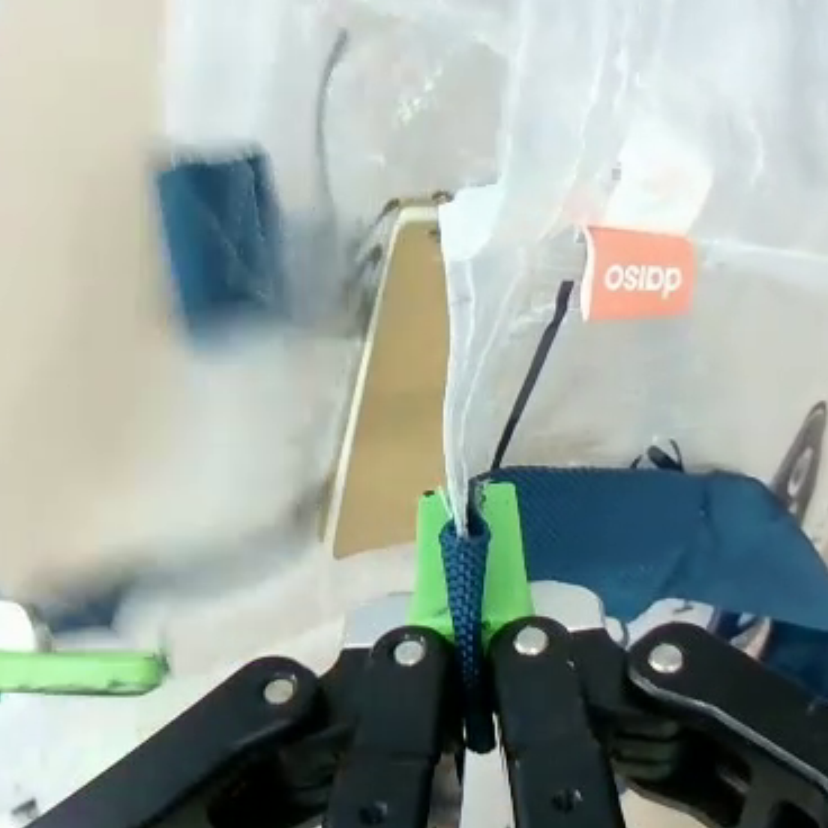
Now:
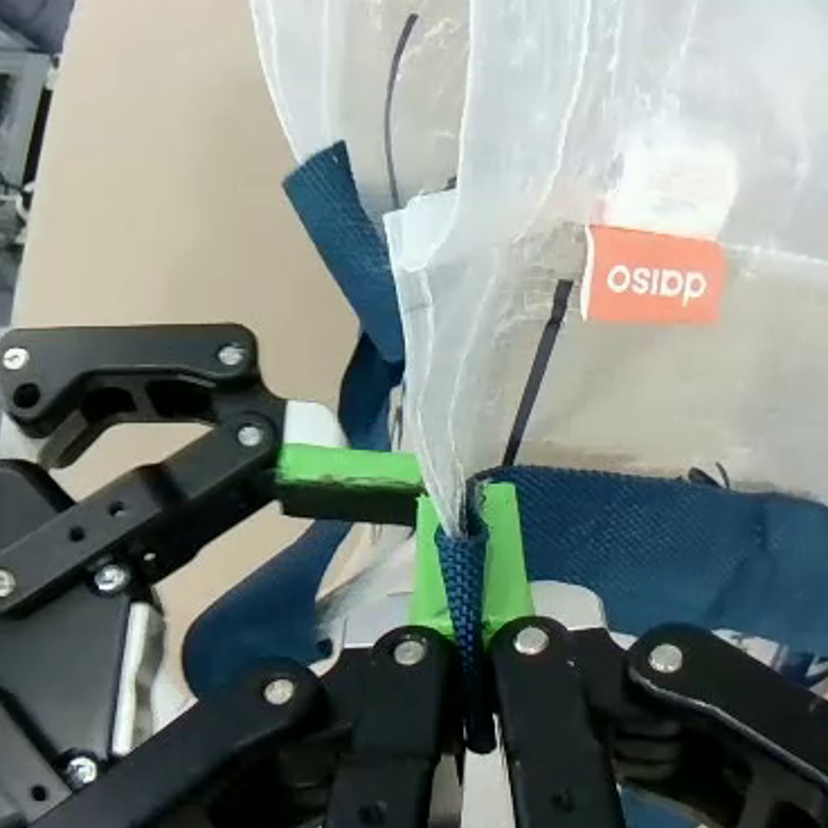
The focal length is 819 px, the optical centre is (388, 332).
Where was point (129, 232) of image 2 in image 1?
[43, 254]
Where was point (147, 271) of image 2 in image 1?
[62, 291]
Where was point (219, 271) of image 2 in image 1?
[135, 288]
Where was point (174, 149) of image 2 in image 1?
[86, 170]
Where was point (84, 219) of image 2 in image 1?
out of view
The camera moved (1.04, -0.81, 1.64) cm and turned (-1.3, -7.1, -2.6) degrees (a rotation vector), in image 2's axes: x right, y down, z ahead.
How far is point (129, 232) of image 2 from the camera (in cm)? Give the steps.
Same point in image 1: (43, 254)
Lens distortion: too large to triangulate
Estimated depth ≈ 57.8 cm
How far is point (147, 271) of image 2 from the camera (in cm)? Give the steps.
Same point in image 1: (62, 291)
Lens distortion: too large to triangulate
Estimated depth ≈ 56.9 cm
